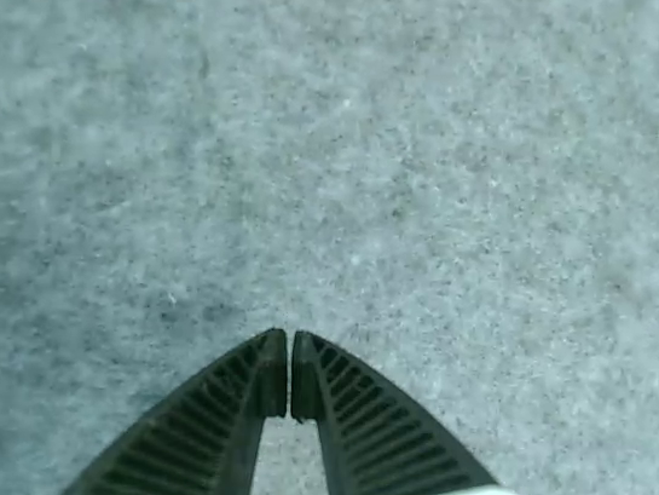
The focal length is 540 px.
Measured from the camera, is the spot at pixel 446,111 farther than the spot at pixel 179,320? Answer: yep
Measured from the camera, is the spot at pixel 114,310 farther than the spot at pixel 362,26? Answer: nope
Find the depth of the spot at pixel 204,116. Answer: roughly 16.0 centimetres
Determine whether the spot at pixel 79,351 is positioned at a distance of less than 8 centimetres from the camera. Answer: nope
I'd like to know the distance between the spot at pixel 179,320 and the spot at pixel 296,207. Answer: roughly 4.6 centimetres
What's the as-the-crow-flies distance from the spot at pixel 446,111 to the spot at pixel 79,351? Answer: roughly 13.1 centimetres
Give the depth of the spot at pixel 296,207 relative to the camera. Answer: roughly 16.2 centimetres
